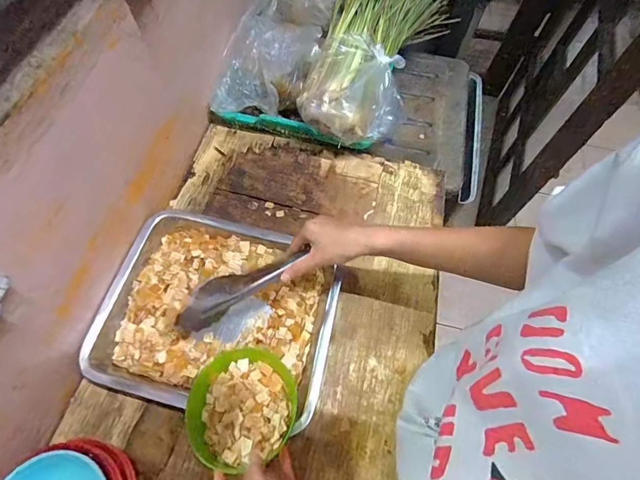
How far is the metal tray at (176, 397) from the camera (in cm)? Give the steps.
Edges: (101, 302), (327, 354)
Physical span ~ 32.0 cm
Span in the image = sqrt((327 - 101)**2 + (354 - 302)**2) = 232 px
Focal length ~ 400 px
Depth = focal length * physical span / span in the image = 400 * 32.0 / 232 = 55.2 cm
